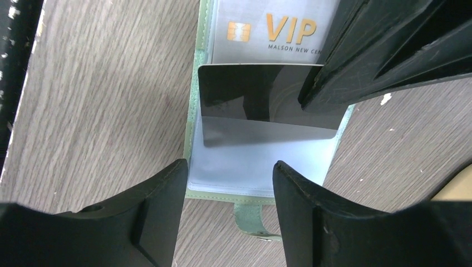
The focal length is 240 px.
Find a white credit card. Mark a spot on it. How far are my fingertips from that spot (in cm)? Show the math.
Where the fingertips would meet: at (228, 165), depth ~ 14.9 cm
White credit card: at (269, 30), depth ~ 12.2 cm
Forward = object depth - fingertip depth = 12.2 - 14.9 = -2.7 cm
Right of the fingertips ~ 2.2 cm
Down from the fingertips ~ -7.2 cm
Straight-line distance = sqrt(forward**2 + right**2 + down**2) = sqrt((-2.7)**2 + 2.2**2 + (-7.2)**2) = 8.0 cm
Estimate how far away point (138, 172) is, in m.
0.159
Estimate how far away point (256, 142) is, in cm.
15.1
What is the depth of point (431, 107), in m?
0.165
